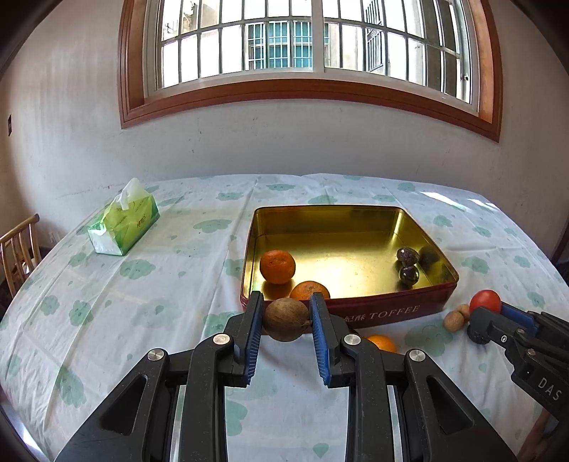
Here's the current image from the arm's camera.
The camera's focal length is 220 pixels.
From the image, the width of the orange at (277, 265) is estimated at 4.0 centimetres.
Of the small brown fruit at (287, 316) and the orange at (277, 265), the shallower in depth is the small brown fruit.
